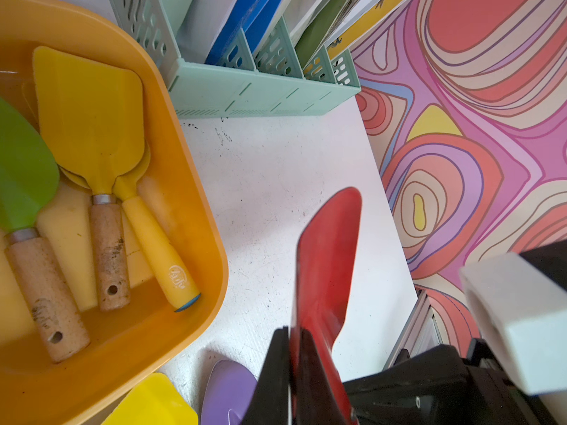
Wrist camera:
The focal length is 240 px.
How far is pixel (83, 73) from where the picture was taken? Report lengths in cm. Approx. 18.7 cm.
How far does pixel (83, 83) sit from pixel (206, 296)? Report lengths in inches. Approx. 7.4 in.
